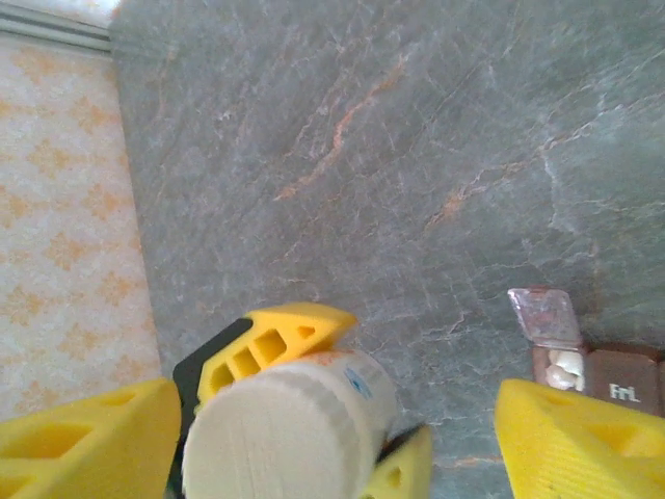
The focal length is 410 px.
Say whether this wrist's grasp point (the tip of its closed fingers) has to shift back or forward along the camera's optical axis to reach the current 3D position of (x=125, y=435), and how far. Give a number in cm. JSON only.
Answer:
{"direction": "back", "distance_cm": 2.3}

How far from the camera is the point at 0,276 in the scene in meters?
0.563

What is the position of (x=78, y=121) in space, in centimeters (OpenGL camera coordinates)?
(-41.1, 19.9, -64.0)

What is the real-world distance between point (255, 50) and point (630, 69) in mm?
307

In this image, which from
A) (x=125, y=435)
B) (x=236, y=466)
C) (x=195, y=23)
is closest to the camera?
(x=125, y=435)

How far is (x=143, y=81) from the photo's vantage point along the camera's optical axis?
1.838 feet

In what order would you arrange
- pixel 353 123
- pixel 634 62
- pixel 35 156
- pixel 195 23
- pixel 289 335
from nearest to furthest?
1. pixel 289 335
2. pixel 634 62
3. pixel 353 123
4. pixel 195 23
5. pixel 35 156

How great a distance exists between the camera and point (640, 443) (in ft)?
0.229

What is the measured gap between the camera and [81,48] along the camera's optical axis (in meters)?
0.638

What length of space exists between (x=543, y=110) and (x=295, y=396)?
207mm

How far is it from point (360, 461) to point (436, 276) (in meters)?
0.198

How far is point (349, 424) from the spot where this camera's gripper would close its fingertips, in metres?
0.008

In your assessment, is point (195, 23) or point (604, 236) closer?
point (604, 236)

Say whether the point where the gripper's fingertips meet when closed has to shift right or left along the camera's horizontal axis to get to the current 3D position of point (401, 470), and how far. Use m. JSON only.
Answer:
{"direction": "right", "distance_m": 0.020}

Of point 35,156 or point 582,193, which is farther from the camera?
point 35,156

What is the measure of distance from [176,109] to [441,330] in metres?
0.421

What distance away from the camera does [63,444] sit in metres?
0.071

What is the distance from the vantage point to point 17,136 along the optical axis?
0.584 meters

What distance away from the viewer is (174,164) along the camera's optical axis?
528mm

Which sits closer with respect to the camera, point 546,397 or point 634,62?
point 546,397

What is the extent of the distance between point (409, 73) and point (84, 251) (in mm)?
590

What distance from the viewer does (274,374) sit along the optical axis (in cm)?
9.8

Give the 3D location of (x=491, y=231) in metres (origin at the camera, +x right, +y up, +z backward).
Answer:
(0.095, 0.009, -0.249)

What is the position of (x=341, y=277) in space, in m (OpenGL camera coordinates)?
(0.004, -0.026, -0.344)

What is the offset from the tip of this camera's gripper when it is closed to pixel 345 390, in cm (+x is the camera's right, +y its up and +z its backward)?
(0.2, -0.4, -1.7)

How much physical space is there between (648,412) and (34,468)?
0.761 ft

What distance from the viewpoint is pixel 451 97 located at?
25.6 centimetres
